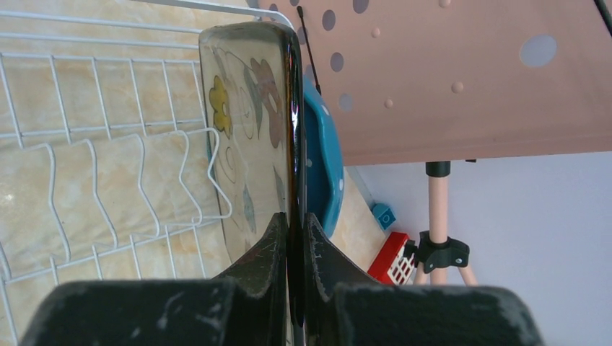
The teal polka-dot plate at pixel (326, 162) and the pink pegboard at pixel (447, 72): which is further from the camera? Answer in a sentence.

That would be the pink pegboard.

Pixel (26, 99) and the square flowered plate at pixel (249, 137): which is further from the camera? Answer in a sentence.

That would be pixel (26, 99).

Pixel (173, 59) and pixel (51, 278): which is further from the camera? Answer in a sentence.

That would be pixel (173, 59).

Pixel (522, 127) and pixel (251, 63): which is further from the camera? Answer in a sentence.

That would be pixel (522, 127).

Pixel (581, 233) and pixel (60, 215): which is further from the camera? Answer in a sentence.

That would be pixel (581, 233).

